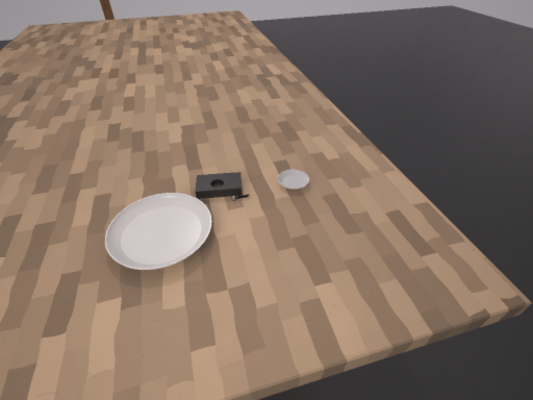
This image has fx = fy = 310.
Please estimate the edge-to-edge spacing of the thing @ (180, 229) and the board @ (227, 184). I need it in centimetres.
1.2
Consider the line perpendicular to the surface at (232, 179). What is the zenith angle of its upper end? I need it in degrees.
0
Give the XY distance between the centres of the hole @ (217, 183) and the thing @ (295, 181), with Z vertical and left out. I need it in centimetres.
12.1
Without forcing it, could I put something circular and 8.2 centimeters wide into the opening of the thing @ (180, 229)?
yes
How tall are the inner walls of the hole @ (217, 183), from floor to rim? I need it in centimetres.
0.7
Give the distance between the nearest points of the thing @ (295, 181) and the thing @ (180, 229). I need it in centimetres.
12.2
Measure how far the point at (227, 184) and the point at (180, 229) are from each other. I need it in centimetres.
10.1
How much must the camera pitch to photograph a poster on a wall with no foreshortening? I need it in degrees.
42
